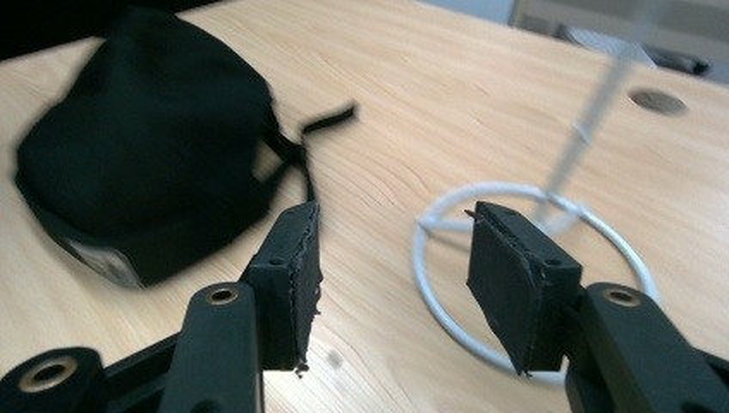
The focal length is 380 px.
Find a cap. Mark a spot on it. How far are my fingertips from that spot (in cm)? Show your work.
Where the fingertips would meet: at (393, 228), depth ≈ 11.2 cm
Cap: at (147, 162), depth ≈ 19.3 cm
Ahead = object depth - fingertip depth = 19.3 - 11.2 = 8.1 cm
Right of the fingertips ≈ -12.1 cm
Down from the fingertips ≈ -2.9 cm
Total distance = √(ahead² + right² + down²) = √(8.1² + (-12.1)² + (-2.9)²) = 14.8 cm
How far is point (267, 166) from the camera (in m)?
0.282
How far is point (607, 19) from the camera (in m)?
1.179
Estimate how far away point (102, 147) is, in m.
0.191
